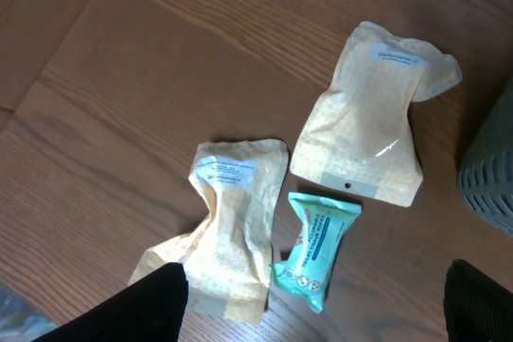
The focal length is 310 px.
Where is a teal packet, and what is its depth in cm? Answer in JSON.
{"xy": [328, 215], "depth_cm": 35.0}
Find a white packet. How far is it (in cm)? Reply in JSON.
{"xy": [353, 153], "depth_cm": 36.0}
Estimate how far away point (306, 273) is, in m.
0.34
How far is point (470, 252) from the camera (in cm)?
36.4
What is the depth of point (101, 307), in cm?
6.5
